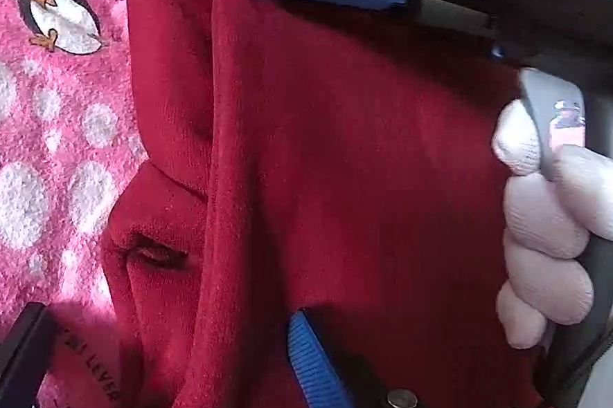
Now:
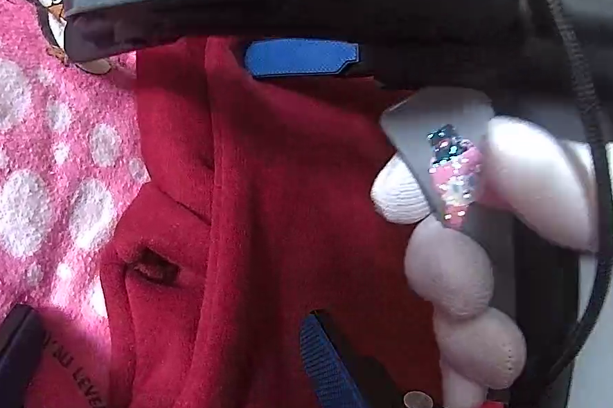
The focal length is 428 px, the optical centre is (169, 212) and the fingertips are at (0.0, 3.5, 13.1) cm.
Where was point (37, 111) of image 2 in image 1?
[24, 102]
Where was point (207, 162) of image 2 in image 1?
[205, 135]
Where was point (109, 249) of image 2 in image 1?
[106, 235]
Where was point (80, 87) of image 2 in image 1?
[68, 70]
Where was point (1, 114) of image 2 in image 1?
out of view
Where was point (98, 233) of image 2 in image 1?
[100, 216]
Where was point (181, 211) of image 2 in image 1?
[177, 190]
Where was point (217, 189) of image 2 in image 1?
[215, 167]
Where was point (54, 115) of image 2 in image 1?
[42, 103]
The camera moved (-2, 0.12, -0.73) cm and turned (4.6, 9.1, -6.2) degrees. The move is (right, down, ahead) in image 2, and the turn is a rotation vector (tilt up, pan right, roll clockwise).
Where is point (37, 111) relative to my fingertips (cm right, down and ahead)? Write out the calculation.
In image 1: (24, 102)
Lens distortion: small
Without the rotation = (24, 102) rotated by (-4.6, -9.1, 6.2) degrees = (-41, 112)
Disparity in x = -41 - 37 = -78 px
Pixels from centre = -41 - 169 = -210 px
Depth = (focal length * move right - pixels from centre * move ahead) / disparity = (428 * (-2) - (-210) * (-0.73)) / (-78) = (-856 - 153.3) / (-78) = -1009.3 / (-78) = 12.9 cm
Right of the camera: about -4.2 cm
Down from the camera: about -3.2 cm
Offset = (right, down, depth) - fingertips = (-4.2, -3.2, 12.9) - (0.0, 3.5, 13.1) = (-4.2, -6.7, -0.2) cm
Between the fingers? no
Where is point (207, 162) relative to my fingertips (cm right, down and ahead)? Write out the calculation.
In image 1: (205, 135)
Lens distortion: small
Without the rotation = (205, 135) rotated by (-4.6, -9.1, 6.2) degrees = (143, 171)
Disparity in x = 143 - 207 = -64 px
Pixels from centre = 143 - 169 = -26 px
Depth = (focal length * move right - pixels from centre * move ahead) / disparity = (428 * (-2) - (-26) * (-0.73)) / (-64) = (-856 - 18.98) / (-64) = -874.98 / (-64) = 13.7 cm
Right of the camera = (x - centre x) * depth / focal length = (207 - 169) * 13.7 / 428 = 1.2 cm
Down from the camera = (y - centre y) * depth / focal length = (162 - 212) * 13.7 / 428 = -1.6 cm
Offset = (right, down, depth) - fingertips = (1.2, -1.6, 13.7) - (0.0, 3.5, 13.1) = (1.2, -5.1, 0.6) cm
Between the fingers? no
